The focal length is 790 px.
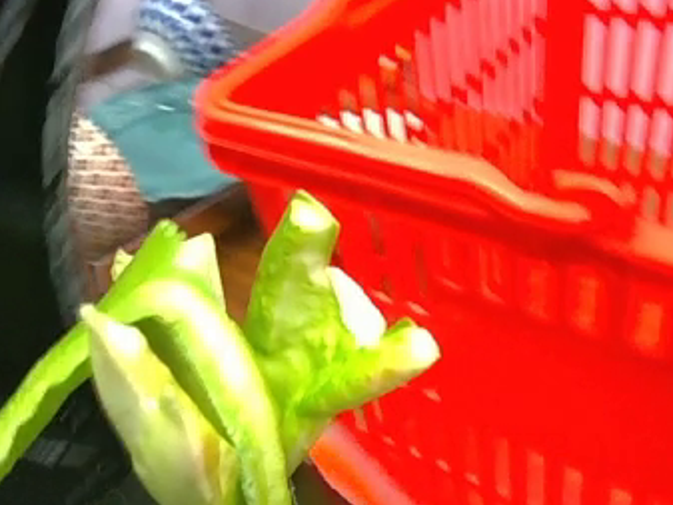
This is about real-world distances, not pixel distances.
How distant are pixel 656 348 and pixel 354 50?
0.593ft

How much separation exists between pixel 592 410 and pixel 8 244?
218mm

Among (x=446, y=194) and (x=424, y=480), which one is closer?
(x=446, y=194)

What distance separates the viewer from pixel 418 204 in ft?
0.805

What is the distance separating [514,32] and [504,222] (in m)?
0.273

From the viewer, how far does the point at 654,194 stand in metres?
0.527

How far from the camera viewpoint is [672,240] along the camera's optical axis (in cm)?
21.1

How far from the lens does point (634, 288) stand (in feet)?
0.725

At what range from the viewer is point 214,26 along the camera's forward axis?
0.726 m

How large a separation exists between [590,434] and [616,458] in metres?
0.013

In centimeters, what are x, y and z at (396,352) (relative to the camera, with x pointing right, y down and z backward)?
(0.7, 1.1, -9.0)

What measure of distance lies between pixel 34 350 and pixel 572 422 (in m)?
0.214

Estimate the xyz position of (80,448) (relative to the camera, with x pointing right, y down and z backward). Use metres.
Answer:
(-0.047, 0.036, -0.139)

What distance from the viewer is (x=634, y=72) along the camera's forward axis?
1.649ft

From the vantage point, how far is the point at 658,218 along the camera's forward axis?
0.533 m

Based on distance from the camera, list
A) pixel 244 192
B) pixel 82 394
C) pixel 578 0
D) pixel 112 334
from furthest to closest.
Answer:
pixel 244 192
pixel 578 0
pixel 82 394
pixel 112 334

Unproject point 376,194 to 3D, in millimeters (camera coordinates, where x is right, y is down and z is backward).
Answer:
(12, -18, -252)

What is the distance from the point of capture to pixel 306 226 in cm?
9.3

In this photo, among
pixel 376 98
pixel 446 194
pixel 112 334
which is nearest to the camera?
pixel 112 334

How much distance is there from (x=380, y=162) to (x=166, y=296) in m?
0.162

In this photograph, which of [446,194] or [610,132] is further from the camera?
[610,132]

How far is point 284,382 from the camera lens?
9.8 centimetres

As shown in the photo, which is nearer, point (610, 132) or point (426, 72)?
point (426, 72)
